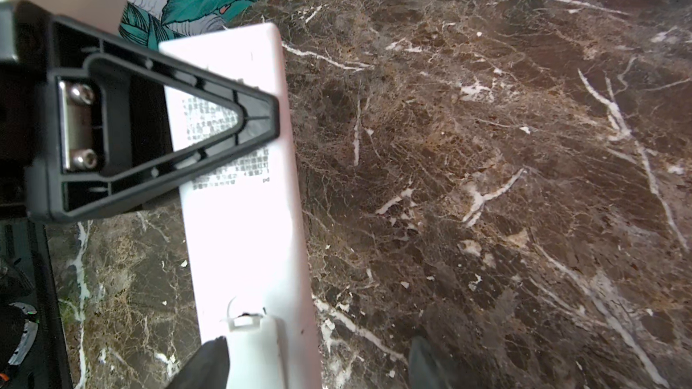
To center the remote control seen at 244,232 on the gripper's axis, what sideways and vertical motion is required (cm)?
2.5 cm left / 2.2 cm up.
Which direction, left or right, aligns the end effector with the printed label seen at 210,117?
Left.
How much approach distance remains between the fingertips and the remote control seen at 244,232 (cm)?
Approx. 3.1 cm.
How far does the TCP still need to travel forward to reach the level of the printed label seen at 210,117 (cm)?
Approx. 4.9 cm.
